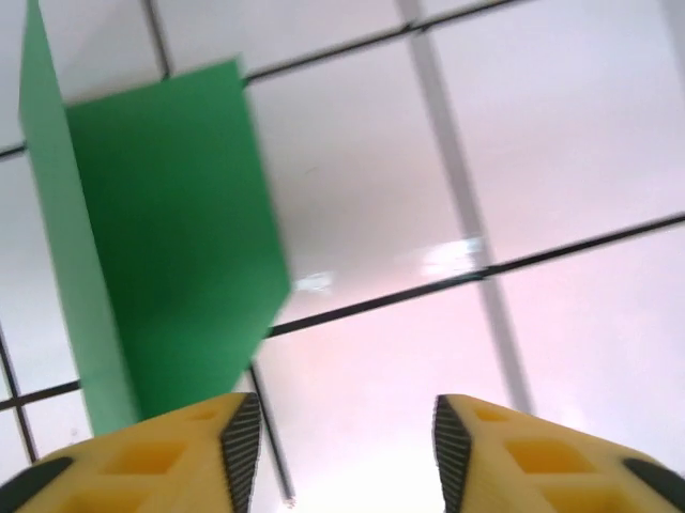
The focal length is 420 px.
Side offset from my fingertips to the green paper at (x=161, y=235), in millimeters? left by 75 mm
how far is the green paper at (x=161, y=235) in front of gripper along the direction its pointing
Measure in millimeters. 89 mm
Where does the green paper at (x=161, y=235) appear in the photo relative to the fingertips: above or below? above
